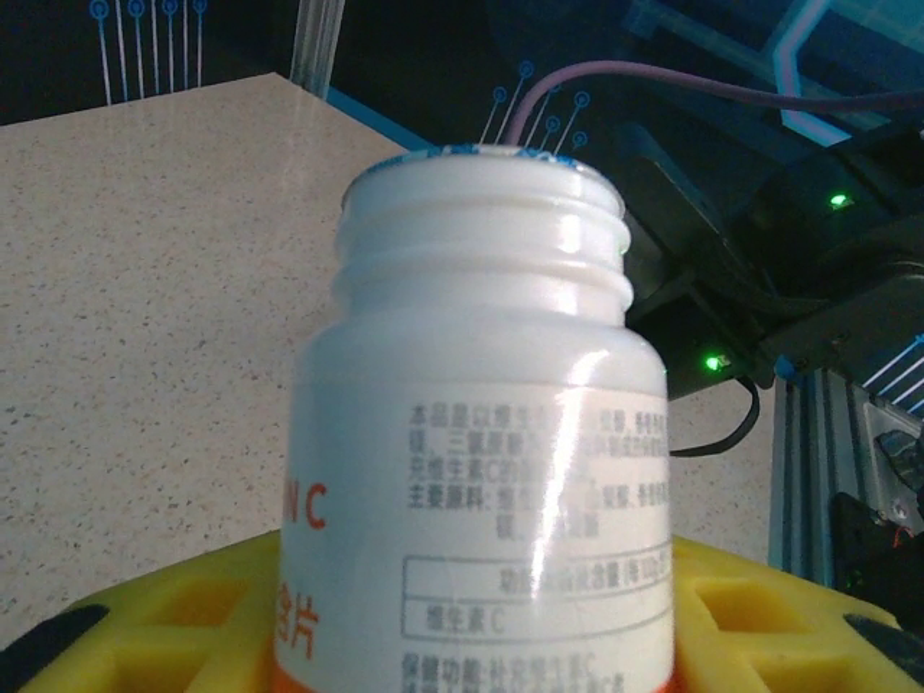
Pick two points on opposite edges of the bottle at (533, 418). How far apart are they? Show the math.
Physical size ≈ 4.2 cm
Endpoints: (290, 418), (667, 418)
Size in the image = 667 - 290 = 377 px
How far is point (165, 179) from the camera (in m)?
0.489
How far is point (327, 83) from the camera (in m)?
0.750
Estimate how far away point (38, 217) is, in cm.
40.9
